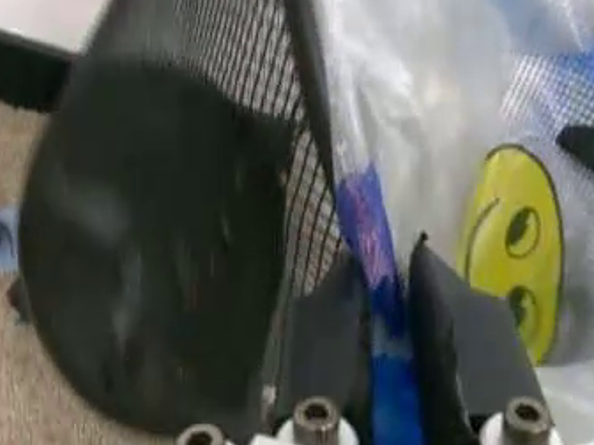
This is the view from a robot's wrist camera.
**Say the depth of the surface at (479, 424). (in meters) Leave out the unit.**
0.086

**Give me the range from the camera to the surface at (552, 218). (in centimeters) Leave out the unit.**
28.0

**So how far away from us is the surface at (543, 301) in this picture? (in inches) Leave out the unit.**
10.7

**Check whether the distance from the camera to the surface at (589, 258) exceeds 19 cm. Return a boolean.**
true

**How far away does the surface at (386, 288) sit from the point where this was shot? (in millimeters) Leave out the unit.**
129

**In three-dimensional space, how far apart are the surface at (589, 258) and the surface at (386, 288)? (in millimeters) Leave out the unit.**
183

